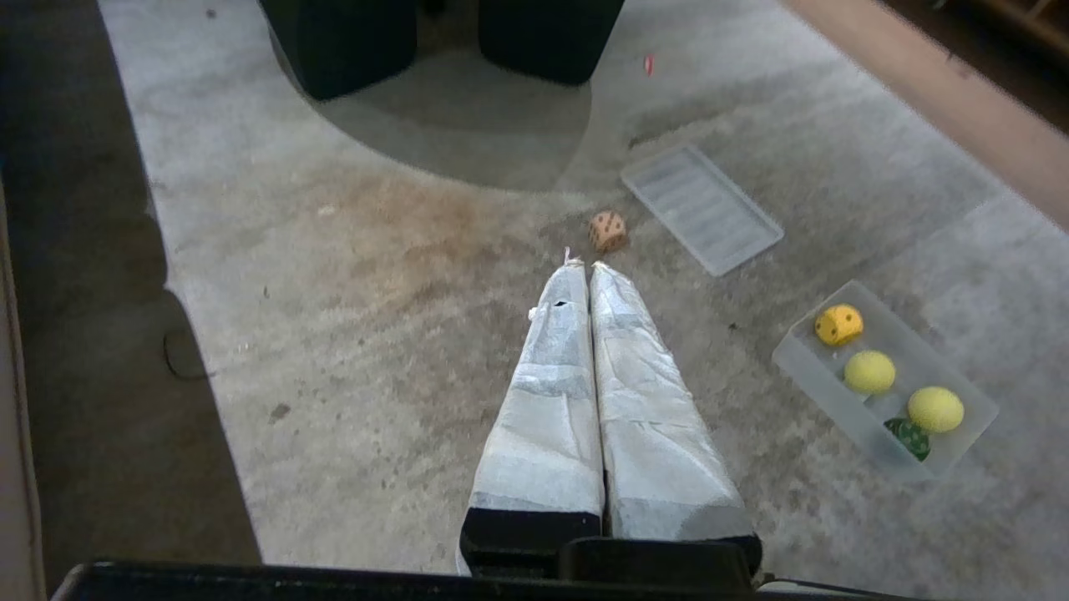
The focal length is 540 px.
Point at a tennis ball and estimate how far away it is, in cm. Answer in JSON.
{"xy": [870, 368], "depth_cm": 80.0}
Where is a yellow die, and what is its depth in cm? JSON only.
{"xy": [840, 326], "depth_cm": 83.8}
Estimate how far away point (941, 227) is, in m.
1.061
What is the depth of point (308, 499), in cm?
66.8
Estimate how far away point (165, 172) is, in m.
0.896
